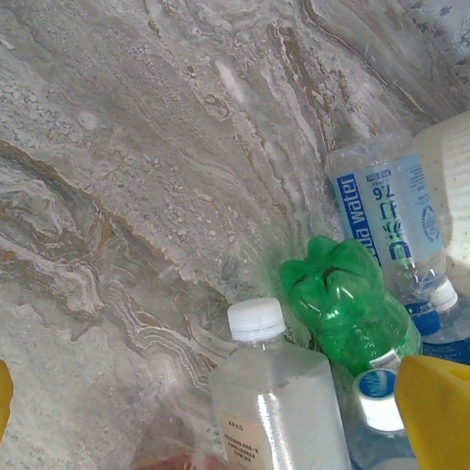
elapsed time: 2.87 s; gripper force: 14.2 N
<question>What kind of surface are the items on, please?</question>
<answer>A marbled grey and brown surface</answer>
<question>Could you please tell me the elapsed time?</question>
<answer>The elapsed time is 2.87 s.</answer>
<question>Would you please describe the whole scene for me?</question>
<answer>Several plastic bottles are gathered toward the lower right of a marbled grey and brown surface, including a green one, a clear one with a blue and white label, and a translucent one with a white cap. Yellow gripper fingers are partly visible at the left and right edges.</answer>
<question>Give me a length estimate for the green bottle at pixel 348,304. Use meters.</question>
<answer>0.083 m.</answer>
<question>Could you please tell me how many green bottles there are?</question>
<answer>There is one green bottle.</answer>
